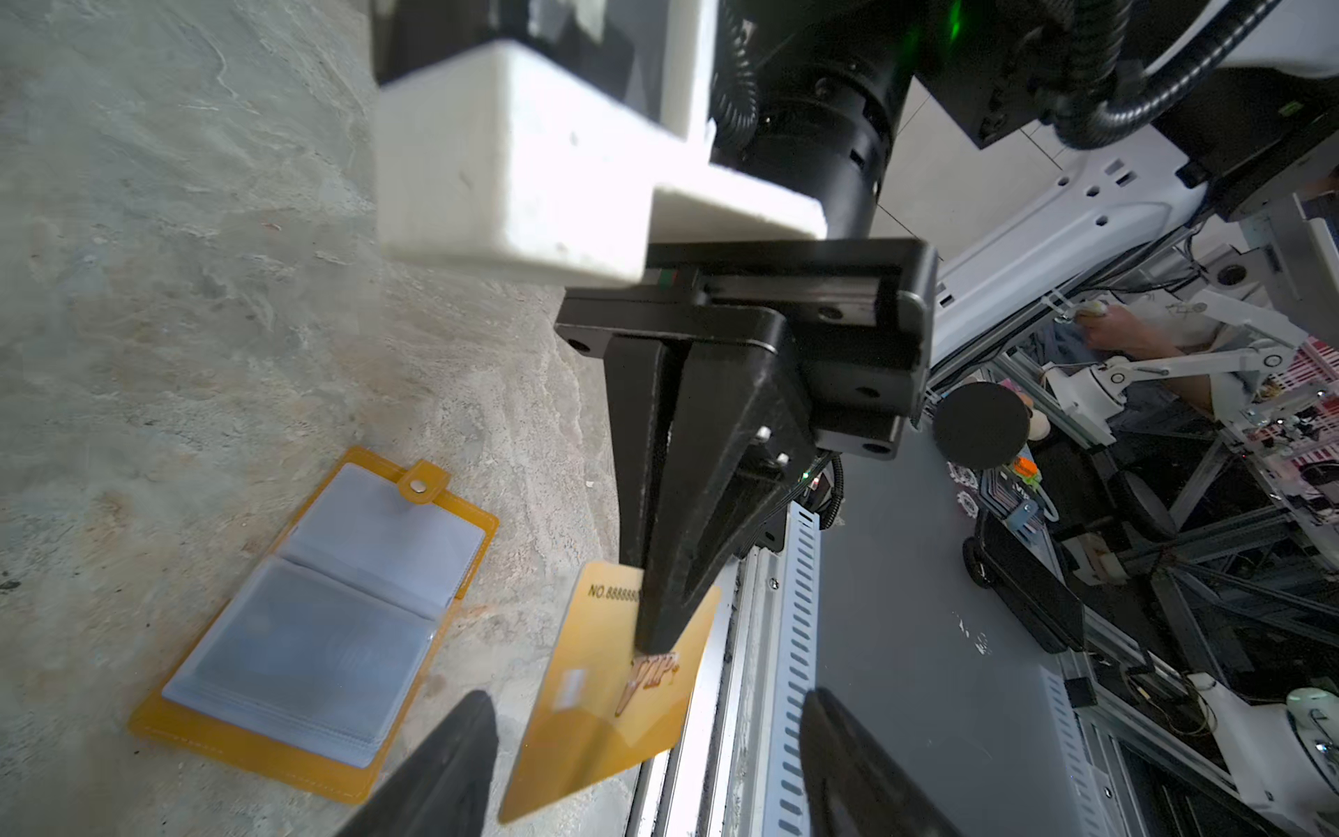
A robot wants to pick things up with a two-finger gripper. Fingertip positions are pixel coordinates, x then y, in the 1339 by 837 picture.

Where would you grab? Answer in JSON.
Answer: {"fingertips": [[390, 475], [451, 511]]}

